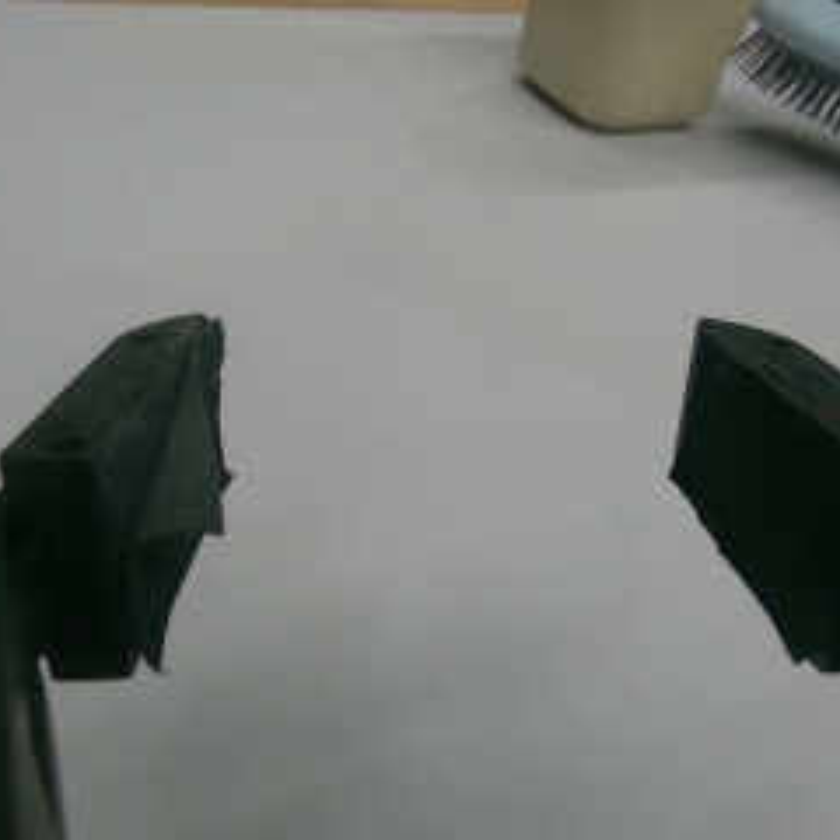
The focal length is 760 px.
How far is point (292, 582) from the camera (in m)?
0.147
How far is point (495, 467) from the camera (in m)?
0.180
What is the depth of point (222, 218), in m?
0.242
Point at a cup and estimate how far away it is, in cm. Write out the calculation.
Pixel: (631, 57)
Opposite edges: (519, 66), (726, 66)
Size in pixels = 726 - 519 = 207 px
Real size ~ 9.4 cm
Distance from the camera = focal length * real size / size in pixels = 760 * 9.4 / 207 = 34.5 cm
